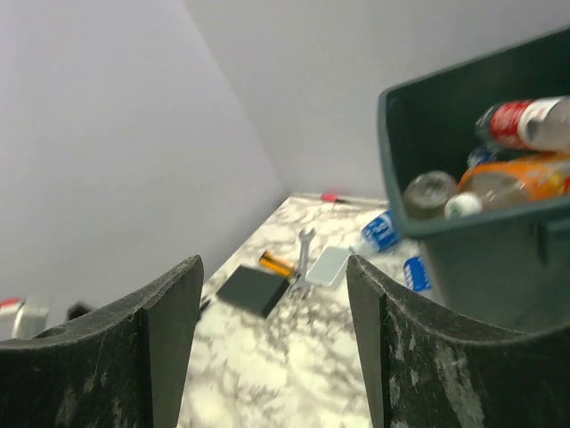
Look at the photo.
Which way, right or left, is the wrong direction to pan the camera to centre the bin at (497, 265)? left
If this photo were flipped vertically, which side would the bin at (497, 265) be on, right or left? right
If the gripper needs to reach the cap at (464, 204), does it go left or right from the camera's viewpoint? right
